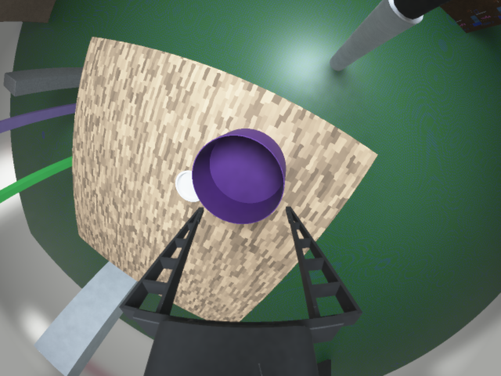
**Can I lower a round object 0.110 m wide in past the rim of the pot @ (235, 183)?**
Yep.

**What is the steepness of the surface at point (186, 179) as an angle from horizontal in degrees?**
1

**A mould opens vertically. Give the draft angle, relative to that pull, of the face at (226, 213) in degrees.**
0

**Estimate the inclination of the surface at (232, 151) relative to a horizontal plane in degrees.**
0

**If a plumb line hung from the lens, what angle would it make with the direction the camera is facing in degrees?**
26

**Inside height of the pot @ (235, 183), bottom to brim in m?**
0.088

